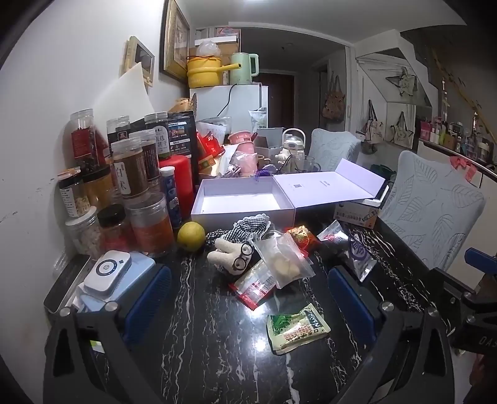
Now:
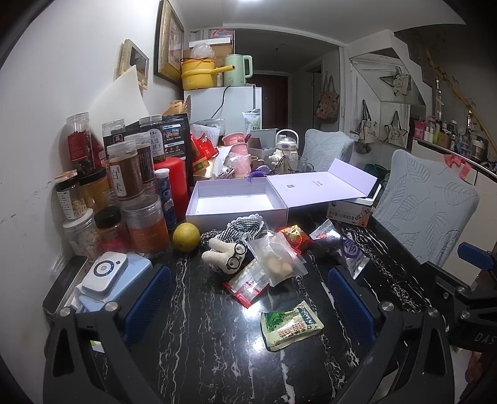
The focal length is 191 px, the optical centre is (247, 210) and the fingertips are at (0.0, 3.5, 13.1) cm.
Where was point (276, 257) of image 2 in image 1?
[283, 258]
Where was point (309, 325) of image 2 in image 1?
[316, 329]
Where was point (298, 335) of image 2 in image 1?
[304, 338]
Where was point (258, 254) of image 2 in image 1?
[265, 255]
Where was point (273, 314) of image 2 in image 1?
[280, 317]
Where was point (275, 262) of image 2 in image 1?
[283, 264]
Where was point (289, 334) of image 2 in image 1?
[295, 337]
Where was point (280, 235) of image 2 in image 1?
[287, 235]
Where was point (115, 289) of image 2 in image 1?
[118, 289]
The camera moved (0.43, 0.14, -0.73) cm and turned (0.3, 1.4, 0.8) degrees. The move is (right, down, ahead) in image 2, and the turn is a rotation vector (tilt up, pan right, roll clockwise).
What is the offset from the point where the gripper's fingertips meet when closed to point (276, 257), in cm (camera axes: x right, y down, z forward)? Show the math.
In image 1: (283, 258)
Lens distortion: small
With the camera's turn undone = (283, 258) rotated by (-0.3, -1.4, -0.8) degrees = (279, 258)
Shift in x = 279 - 276 = 3 px, too small to triangulate
Estimated depth ≈ 28.4 cm
Right of the camera ≈ 4.4 cm
Down from the camera ≈ 7.2 cm
From the fingertips = (right, down, depth) - fingertips = (4.4, 7.2, 28.4) - (0.0, 3.5, 13.1) = (4.4, 3.7, 15.3) cm
Between the fingers? no
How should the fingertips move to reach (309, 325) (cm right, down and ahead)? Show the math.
In image 1: (316, 329)
Lens distortion: too large to triangulate
Estimated depth ≈ 21.1 cm
Right of the camera ≈ 8.3 cm
Down from the camera ≈ 15.4 cm
From the fingertips = (right, down, depth) - fingertips = (8.3, 15.4, 21.1) - (0.0, 3.5, 13.1) = (8.3, 11.9, 8.0) cm
Between the fingers? no
